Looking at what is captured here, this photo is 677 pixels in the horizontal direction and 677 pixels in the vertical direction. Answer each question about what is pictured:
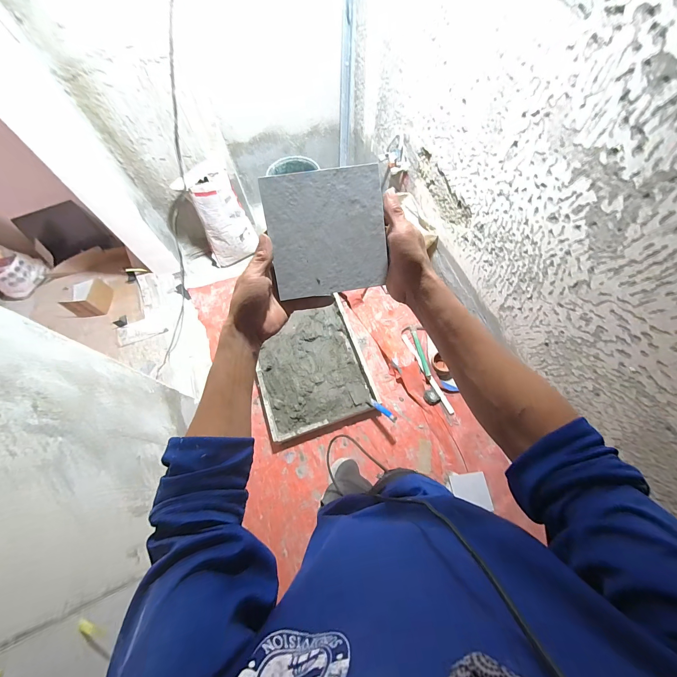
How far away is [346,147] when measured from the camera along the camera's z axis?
6.123 ft

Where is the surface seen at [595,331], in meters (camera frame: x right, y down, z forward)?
(0.733, -0.020, 0.852)

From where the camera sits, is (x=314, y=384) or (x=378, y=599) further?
(x=314, y=384)

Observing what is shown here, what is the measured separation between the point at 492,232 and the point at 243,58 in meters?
1.442

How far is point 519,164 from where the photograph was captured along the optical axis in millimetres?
903

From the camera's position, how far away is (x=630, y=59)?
0.584 meters

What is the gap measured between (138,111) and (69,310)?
1.134 meters

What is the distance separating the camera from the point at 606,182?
0.697 meters

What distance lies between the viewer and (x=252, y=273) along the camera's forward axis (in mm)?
352

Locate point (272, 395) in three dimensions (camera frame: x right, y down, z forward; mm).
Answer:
(-329, 283, 1476)

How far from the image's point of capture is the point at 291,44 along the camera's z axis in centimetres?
144.9

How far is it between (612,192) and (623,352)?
407mm

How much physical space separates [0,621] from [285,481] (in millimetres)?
1005

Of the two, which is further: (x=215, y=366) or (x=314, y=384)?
(x=314, y=384)

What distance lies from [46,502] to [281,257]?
2.099ft

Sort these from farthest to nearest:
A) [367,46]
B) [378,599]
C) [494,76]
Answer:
1. [367,46]
2. [494,76]
3. [378,599]

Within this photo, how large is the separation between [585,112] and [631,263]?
1.198 feet

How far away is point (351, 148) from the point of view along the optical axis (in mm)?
1938

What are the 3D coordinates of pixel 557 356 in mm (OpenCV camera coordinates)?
(741, 60, 1009)

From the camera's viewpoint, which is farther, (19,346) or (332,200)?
(19,346)

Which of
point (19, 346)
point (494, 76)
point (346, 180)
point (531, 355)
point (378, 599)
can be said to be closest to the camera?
point (378, 599)

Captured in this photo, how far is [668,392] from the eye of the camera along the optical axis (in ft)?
2.381

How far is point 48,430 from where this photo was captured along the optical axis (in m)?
0.592
